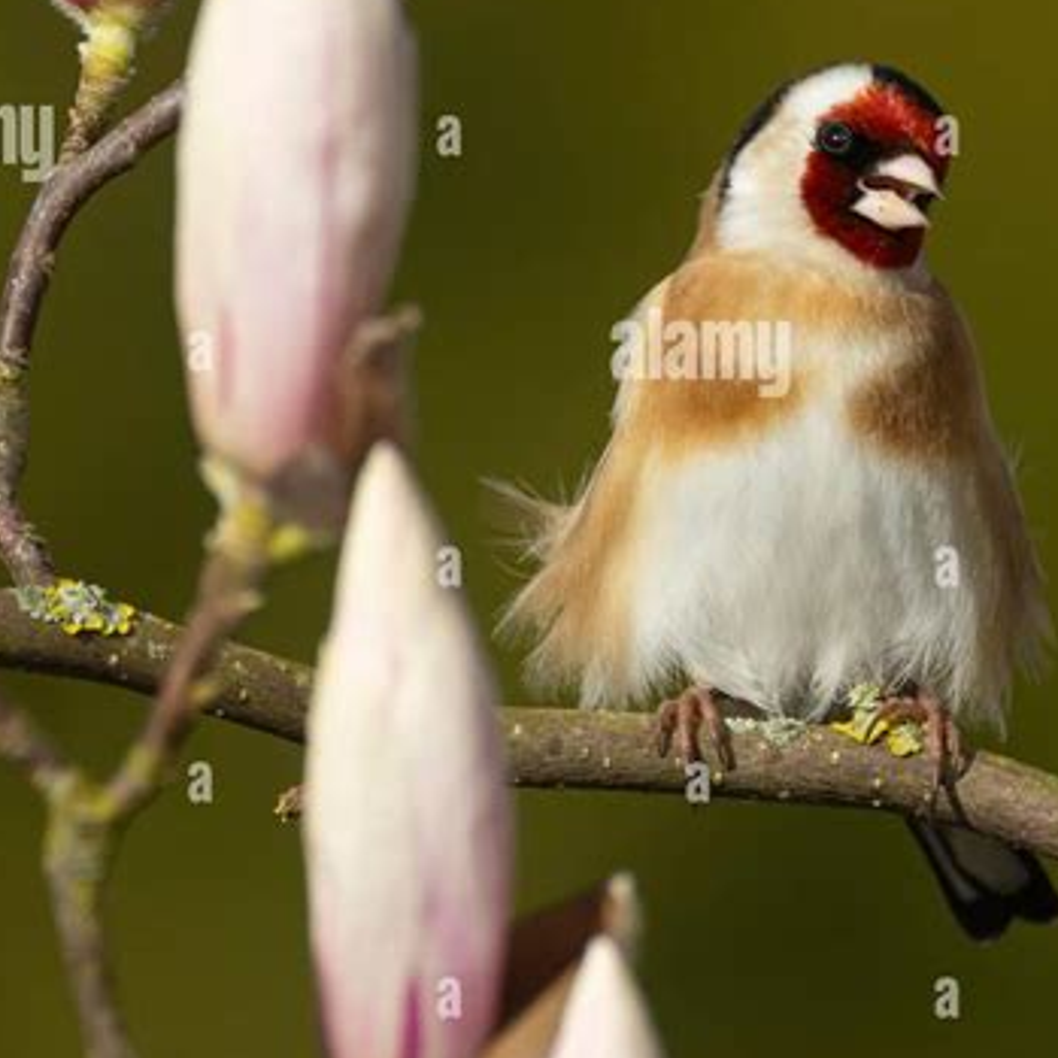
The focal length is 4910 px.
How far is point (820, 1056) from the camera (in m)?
0.73
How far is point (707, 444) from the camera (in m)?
0.60
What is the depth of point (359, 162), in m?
0.33
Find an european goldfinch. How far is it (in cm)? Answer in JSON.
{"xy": [807, 471], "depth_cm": 58.8}
